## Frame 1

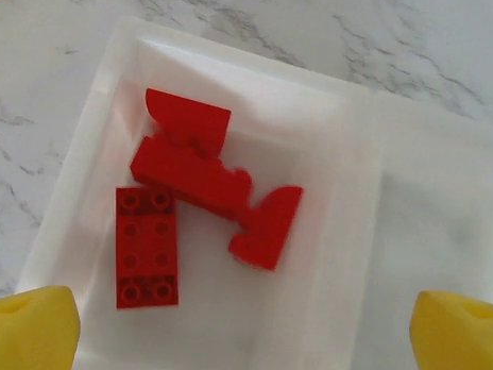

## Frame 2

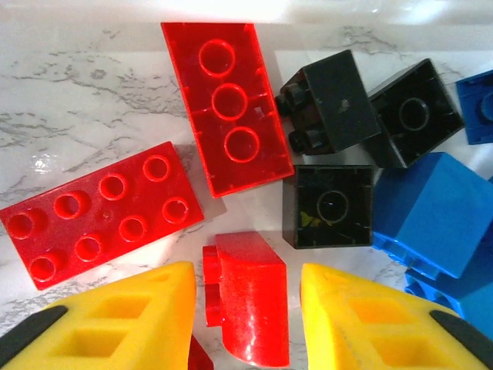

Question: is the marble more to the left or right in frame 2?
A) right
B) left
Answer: B

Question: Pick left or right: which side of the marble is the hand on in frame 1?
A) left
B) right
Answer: A

